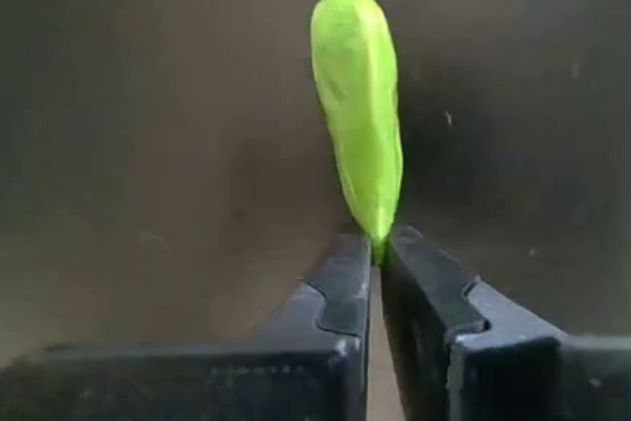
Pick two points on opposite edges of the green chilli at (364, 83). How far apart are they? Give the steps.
True span ≈ 1.8 cm
Opposite edges: (318, 94), (396, 76)
Span in the image = sqrt((396 - 318)^2 + (94 - 76)^2) = 80 px
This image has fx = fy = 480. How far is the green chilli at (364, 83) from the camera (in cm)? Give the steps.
Distance from the camera = focal length * true span / span in the image = 480 * 1.8 / 80 = 10.8 cm
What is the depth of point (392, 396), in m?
0.129
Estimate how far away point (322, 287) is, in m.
0.072
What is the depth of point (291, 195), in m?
0.131
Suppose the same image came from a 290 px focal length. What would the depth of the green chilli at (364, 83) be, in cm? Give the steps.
Distance from the camera = focal length * true span / span in the image = 290 * 1.8 / 80 = 6.5 cm
